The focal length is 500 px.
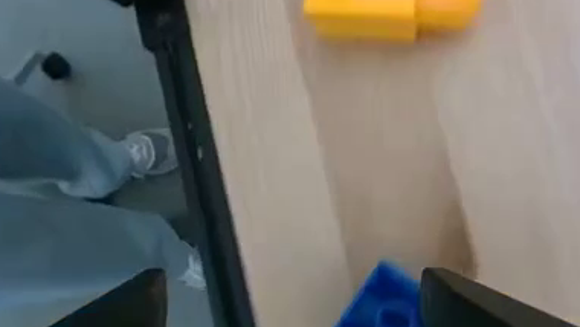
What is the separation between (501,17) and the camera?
191 mm

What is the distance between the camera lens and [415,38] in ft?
0.65

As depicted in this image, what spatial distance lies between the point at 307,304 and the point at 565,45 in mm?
135

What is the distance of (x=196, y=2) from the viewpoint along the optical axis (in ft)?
0.73

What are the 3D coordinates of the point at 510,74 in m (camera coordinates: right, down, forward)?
(0.079, -0.032, 0.189)

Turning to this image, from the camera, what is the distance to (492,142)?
0.621ft

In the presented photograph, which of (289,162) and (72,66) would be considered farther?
(72,66)

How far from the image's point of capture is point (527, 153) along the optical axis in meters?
0.19

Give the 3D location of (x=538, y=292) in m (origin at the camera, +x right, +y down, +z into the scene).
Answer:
(0.089, 0.047, 0.182)

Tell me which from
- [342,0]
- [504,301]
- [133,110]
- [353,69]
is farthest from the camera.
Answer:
[133,110]

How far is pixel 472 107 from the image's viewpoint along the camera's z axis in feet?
0.63

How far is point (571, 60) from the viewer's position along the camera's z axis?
184 millimetres

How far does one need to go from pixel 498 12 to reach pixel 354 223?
9.4 centimetres

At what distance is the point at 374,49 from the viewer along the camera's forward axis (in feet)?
0.66

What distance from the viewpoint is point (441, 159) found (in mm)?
194

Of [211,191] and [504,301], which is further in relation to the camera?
[211,191]

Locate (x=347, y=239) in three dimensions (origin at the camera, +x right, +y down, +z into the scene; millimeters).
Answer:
(23, 31, 201)

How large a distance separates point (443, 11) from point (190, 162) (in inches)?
4.62

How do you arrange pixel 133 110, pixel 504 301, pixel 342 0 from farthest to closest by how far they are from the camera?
1. pixel 133 110
2. pixel 342 0
3. pixel 504 301

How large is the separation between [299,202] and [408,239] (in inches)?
1.79

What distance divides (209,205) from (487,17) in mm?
132

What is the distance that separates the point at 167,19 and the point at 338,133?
0.311 ft
